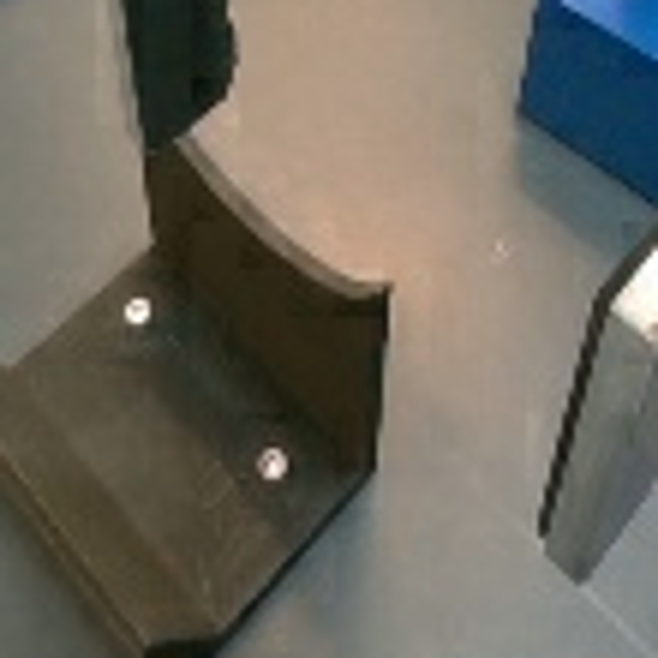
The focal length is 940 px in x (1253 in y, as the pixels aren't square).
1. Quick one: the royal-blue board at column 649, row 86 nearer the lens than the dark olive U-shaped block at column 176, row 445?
No.
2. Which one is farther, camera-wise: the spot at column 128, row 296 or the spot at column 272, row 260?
spot at column 128, row 296
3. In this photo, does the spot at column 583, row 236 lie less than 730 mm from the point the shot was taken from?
Yes.
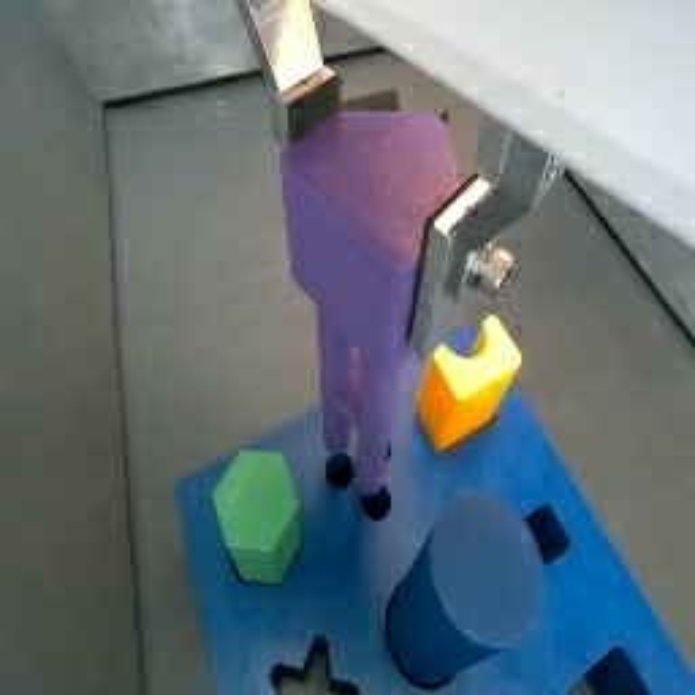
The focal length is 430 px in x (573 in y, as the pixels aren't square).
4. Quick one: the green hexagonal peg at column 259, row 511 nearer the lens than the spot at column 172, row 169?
Yes.
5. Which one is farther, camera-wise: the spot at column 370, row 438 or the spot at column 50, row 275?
spot at column 50, row 275
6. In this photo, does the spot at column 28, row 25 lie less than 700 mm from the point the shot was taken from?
Yes.
